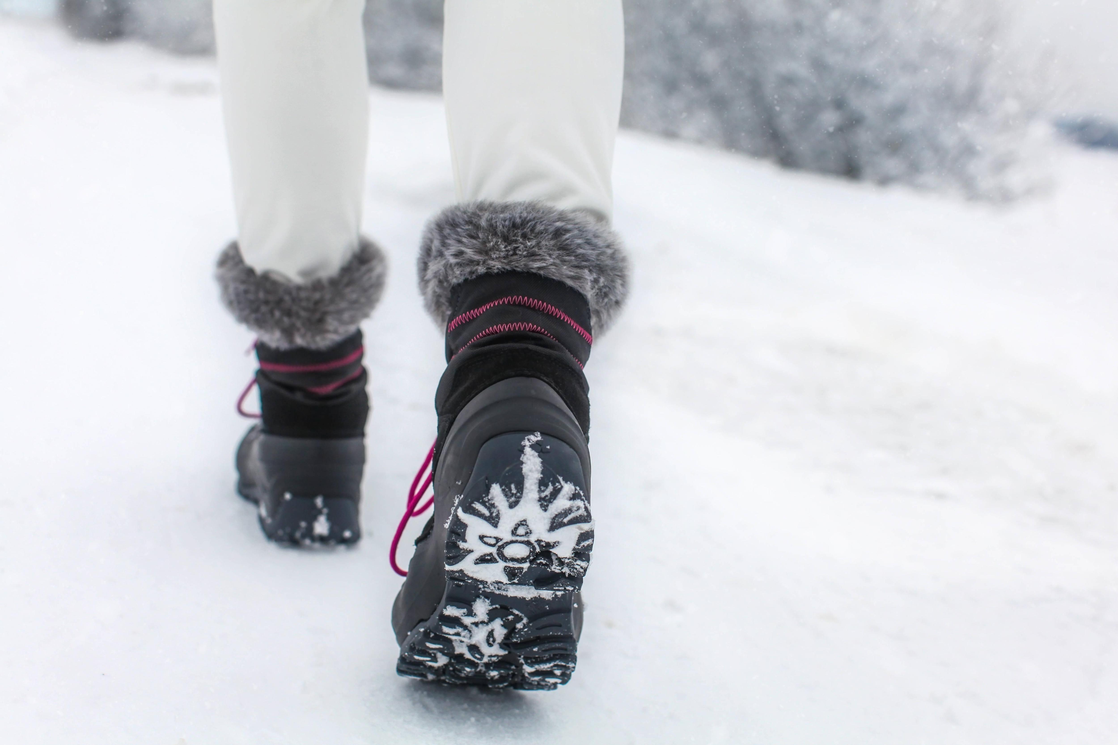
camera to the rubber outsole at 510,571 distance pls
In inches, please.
Approx. 26.8in.
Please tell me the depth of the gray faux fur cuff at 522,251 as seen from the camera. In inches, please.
Approx. 30.2in.
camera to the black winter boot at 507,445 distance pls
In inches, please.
Approx. 26.5in.
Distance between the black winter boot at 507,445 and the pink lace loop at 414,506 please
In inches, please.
Approx. 7.9in.
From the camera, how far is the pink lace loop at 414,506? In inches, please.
Approx. 33.3in.
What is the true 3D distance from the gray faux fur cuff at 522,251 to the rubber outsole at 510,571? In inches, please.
Approx. 8.9in.
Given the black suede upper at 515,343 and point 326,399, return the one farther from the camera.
Point 326,399.
